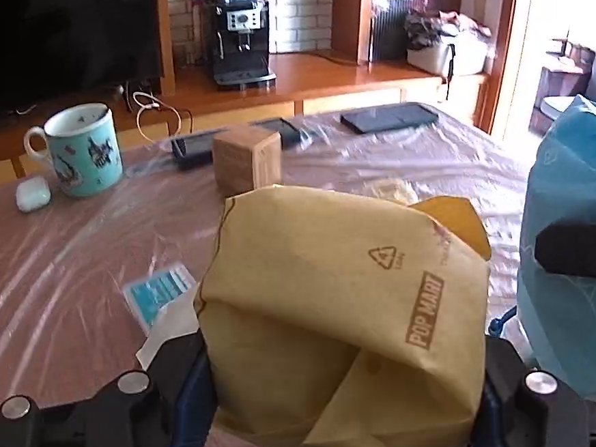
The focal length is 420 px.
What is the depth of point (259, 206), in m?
0.093
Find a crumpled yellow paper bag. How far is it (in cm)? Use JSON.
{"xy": [346, 331], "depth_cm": 7.3}
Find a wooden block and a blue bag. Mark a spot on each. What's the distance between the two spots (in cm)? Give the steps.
Wooden block: at (247, 164), depth ≈ 41.3 cm
Blue bag: at (587, 335), depth ≈ 13.1 cm
Gap across the image ≈ 20.2 cm
Depth gap = 41.3 - 13.1 = 28.2 cm
Total distance = √(gap across the image² + depth gap²) = √(20.2² + 28.2²) = 34.7 cm
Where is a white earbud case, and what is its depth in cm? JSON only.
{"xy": [32, 194], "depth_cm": 38.9}
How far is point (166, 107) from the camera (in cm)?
133.1
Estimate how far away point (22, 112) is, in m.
1.304
